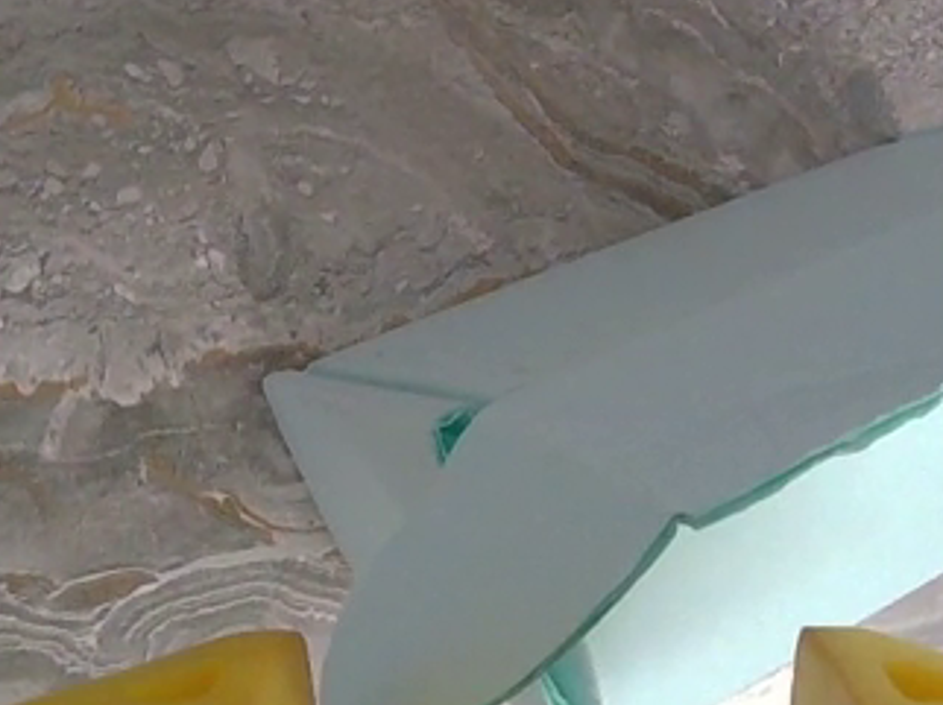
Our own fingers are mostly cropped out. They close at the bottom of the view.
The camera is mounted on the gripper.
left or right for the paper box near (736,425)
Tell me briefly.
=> Right.
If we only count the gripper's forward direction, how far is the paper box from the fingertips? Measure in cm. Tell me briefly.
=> About 1.5 centimeters.
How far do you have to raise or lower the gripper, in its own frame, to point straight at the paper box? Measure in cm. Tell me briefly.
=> Around 1.6 centimeters up, I think.
